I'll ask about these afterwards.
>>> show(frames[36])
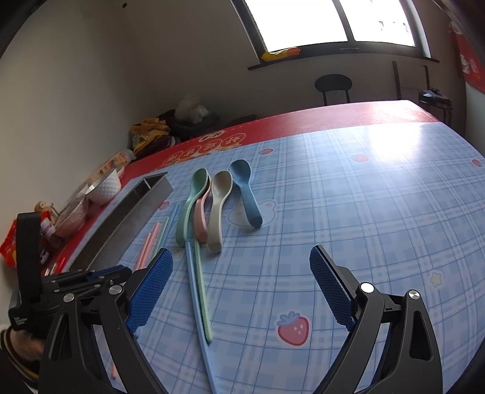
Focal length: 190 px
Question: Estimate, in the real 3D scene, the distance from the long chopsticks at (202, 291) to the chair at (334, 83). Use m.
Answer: ~1.23 metres

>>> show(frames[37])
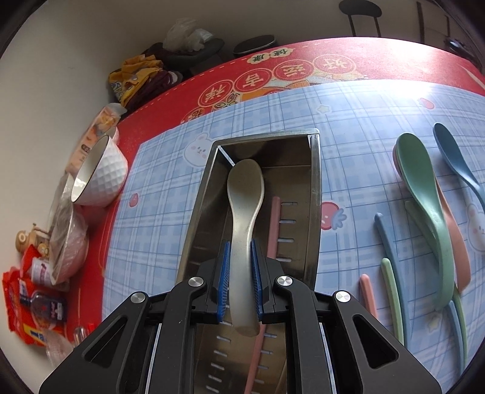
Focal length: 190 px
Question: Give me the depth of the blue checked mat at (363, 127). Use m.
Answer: ~0.15 metres

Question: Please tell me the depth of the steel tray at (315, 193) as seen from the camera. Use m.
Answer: ~0.11 metres

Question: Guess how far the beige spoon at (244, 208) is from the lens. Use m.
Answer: ~0.14 metres

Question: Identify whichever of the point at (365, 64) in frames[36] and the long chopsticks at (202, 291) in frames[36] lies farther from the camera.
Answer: the point at (365, 64) in frames[36]

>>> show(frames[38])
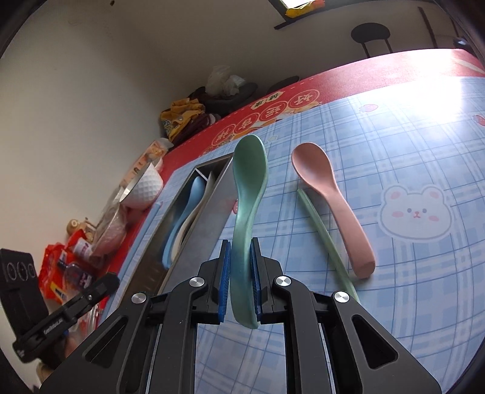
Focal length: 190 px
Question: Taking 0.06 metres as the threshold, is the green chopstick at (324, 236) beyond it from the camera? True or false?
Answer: true

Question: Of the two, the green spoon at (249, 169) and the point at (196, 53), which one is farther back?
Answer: the point at (196, 53)

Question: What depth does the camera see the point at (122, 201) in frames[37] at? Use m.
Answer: ~0.28 metres

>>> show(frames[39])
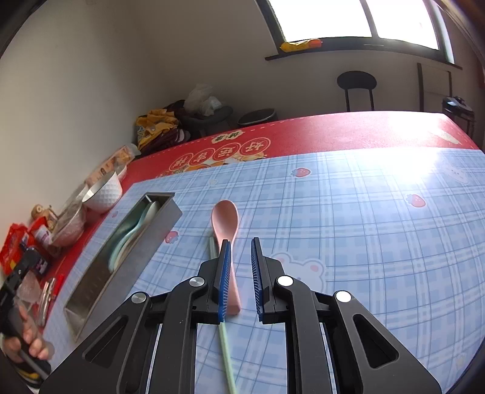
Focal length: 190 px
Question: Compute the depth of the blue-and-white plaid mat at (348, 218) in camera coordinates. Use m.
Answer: ~0.19 metres

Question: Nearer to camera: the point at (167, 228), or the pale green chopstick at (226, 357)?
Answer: the pale green chopstick at (226, 357)

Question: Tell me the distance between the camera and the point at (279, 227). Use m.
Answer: ~0.22 metres

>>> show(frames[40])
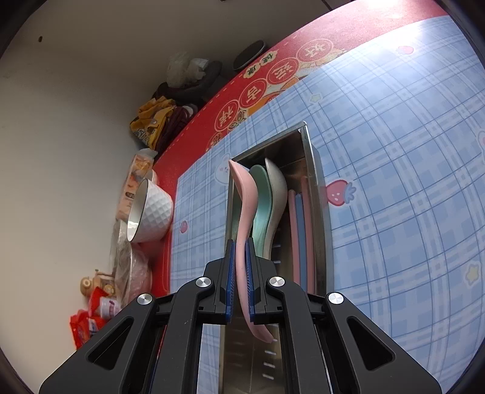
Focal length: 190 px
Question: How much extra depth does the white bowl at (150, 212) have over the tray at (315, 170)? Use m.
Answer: ~0.21 metres

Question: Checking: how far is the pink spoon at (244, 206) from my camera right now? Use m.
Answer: ~0.13 metres

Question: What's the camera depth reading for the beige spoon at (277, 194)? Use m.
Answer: ~0.17 metres

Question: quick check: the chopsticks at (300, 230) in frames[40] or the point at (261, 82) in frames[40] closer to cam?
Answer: the chopsticks at (300, 230) in frames[40]

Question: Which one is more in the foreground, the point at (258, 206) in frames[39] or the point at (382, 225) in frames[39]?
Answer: the point at (382, 225) in frames[39]

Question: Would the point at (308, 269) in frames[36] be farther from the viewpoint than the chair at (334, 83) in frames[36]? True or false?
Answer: false

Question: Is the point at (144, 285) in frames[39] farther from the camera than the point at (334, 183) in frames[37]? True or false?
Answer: true

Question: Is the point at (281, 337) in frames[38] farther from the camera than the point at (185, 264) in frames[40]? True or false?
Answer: false

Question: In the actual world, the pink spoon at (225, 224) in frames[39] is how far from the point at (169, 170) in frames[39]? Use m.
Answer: ~0.32 metres

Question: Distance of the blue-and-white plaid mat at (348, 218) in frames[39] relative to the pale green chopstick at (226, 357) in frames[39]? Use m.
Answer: ~0.19 metres

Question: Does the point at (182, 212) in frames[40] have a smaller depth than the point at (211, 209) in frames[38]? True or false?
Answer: false

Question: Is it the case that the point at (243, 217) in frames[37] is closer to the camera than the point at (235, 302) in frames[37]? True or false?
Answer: false

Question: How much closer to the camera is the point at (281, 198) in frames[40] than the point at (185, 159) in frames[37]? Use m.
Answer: 0.08 metres

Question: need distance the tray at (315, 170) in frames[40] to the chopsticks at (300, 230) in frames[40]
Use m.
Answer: ~0.06 metres

